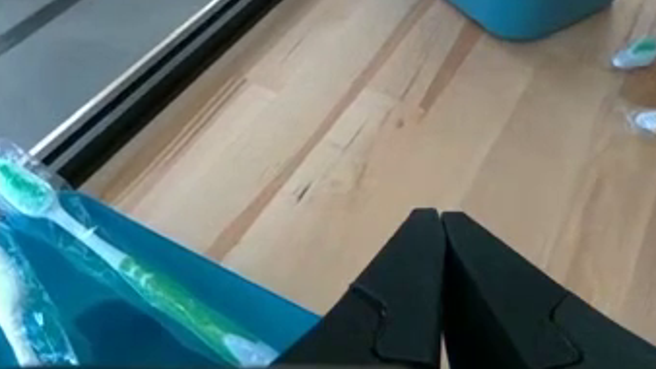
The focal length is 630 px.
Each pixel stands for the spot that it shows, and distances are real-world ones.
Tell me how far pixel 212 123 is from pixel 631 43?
0.28 m

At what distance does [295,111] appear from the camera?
1.237ft

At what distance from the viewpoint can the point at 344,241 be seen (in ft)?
1.04

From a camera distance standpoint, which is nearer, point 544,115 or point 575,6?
point 544,115

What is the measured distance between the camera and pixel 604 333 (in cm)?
6.3

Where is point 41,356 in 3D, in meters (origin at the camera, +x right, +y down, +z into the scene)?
(-0.091, 0.055, 0.214)

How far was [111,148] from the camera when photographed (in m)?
0.36

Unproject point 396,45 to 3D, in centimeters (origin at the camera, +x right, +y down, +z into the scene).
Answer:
(4.6, -9.3, 41.2)

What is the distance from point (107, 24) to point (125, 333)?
5.701 ft

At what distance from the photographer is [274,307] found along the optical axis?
0.23 metres

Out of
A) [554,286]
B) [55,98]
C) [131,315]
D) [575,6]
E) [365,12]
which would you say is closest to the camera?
[554,286]

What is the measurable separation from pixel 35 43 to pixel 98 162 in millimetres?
1658

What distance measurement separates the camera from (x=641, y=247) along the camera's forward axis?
0.995 ft

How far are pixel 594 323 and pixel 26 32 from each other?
2045 mm

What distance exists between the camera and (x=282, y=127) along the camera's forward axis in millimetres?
371

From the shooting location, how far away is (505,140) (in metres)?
0.35

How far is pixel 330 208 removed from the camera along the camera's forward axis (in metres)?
0.33

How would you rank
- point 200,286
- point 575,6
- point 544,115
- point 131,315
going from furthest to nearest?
point 575,6, point 544,115, point 131,315, point 200,286

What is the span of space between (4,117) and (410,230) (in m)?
1.74

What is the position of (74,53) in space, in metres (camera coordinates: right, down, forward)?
(-0.693, -0.363, 1.771)

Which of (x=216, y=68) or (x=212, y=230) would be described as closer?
(x=212, y=230)

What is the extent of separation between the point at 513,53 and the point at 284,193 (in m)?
0.18

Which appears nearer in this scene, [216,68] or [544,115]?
[544,115]
